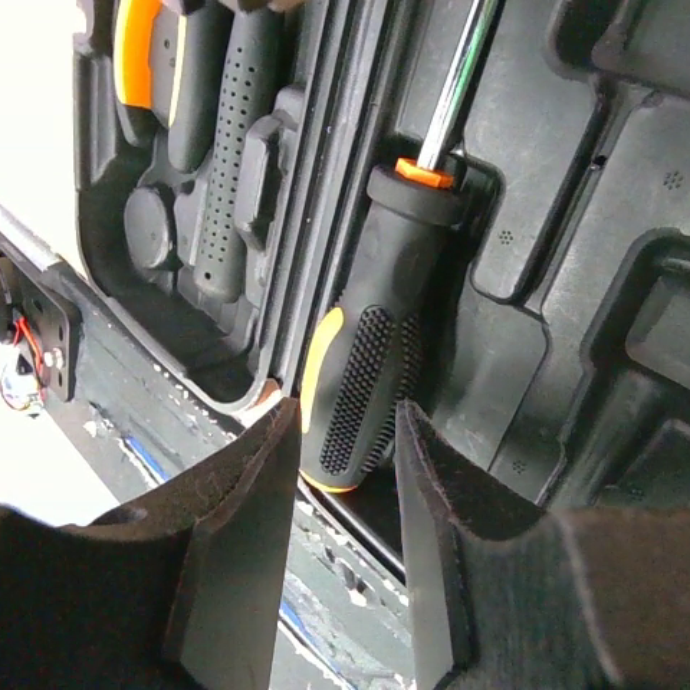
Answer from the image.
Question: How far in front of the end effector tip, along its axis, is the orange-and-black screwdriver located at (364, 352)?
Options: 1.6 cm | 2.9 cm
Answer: 1.6 cm

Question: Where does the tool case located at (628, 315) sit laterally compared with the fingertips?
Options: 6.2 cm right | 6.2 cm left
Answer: 6.2 cm right

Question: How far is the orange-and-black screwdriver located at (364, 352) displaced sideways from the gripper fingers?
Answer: 0.5 cm right

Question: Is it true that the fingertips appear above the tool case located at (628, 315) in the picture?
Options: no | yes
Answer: no

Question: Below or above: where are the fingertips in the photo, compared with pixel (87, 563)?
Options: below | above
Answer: above

